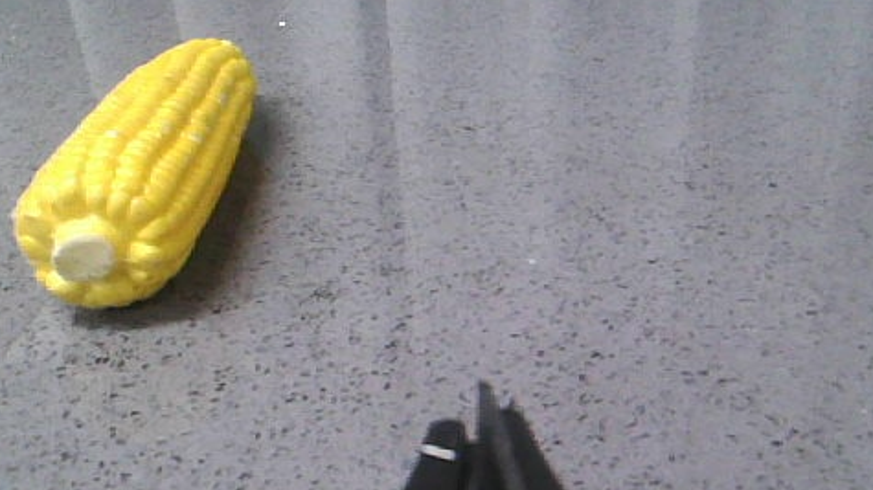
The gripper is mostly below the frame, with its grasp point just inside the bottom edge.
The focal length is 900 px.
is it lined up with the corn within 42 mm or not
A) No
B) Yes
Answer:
A
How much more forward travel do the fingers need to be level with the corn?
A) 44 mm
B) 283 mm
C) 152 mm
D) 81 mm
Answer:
C
